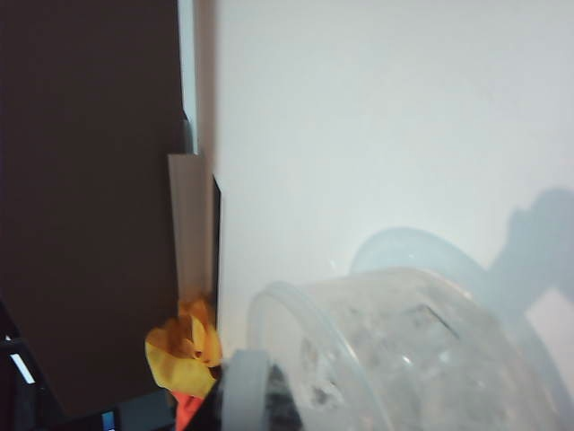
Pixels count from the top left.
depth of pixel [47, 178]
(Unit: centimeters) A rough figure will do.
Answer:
59 centimeters, roughly.
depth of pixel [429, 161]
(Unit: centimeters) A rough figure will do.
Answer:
18 centimeters, roughly.
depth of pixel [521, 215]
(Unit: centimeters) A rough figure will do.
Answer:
14 centimeters, roughly.
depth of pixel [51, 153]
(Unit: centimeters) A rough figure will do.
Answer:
56 centimeters, roughly.
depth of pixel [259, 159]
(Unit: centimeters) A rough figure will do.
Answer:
39 centimeters, roughly.
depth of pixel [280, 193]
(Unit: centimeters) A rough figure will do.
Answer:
35 centimeters, roughly.
